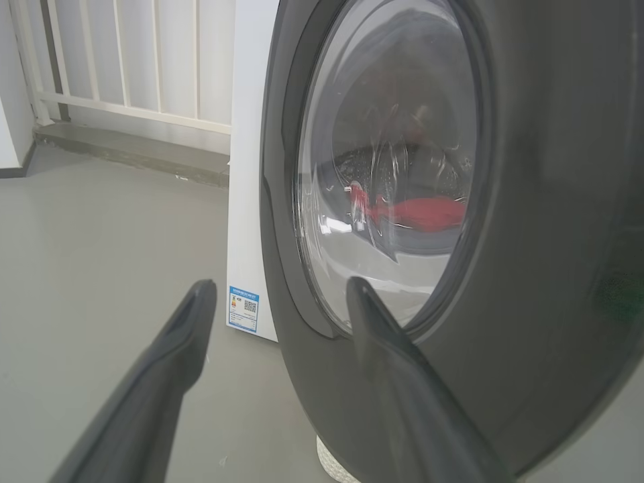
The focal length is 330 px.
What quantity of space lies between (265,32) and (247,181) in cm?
21.4

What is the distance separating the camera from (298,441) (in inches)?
21.88

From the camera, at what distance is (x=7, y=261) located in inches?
31.62

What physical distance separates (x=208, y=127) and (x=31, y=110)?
2.866ft

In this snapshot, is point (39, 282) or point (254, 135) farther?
point (39, 282)

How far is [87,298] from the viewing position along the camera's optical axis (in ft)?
2.44

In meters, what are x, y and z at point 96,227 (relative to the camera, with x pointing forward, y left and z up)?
(1.020, 0.760, 0.048)

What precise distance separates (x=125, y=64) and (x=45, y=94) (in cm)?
46.6

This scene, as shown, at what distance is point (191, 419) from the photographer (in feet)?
1.79

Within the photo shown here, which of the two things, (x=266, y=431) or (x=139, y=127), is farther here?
(x=139, y=127)

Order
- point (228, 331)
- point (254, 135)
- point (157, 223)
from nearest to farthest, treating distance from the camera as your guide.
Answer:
point (254, 135), point (228, 331), point (157, 223)

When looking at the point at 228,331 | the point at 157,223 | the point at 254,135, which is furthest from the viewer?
the point at 157,223

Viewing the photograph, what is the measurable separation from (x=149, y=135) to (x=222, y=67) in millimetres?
526

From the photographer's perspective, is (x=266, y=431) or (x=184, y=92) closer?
(x=266, y=431)

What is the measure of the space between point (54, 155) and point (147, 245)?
1.05 metres

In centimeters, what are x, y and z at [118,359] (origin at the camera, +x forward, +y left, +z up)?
(61.5, 41.9, -24.6)

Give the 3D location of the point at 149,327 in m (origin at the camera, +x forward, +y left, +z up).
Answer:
(0.706, 0.396, -0.199)

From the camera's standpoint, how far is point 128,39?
124.6 cm

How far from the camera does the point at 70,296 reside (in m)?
0.74

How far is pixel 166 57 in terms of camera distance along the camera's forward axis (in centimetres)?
126.2

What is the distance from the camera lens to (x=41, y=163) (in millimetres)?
1405

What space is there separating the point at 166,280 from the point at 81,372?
0.32 metres

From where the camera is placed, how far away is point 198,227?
1.13 meters
